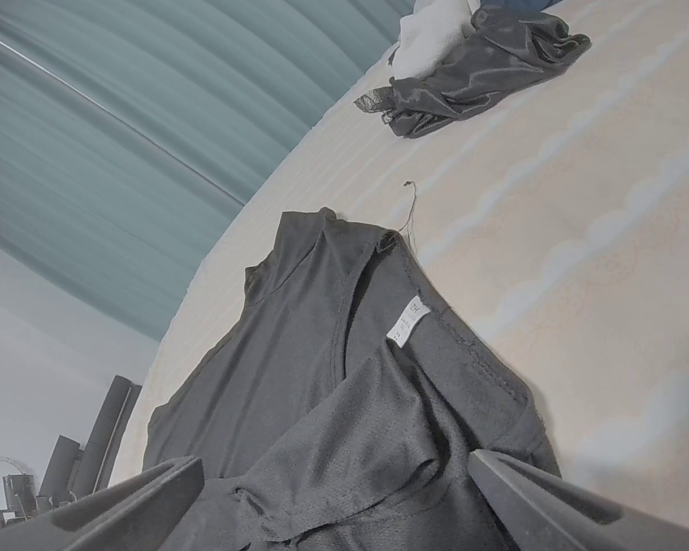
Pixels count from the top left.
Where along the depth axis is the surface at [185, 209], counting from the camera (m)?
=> 1.670 m.
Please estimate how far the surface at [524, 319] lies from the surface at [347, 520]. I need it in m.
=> 0.130 m.
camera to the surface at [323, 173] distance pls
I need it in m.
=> 0.551 m.
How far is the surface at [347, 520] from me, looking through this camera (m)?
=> 0.116 m.
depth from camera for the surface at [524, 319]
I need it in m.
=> 0.124 m.
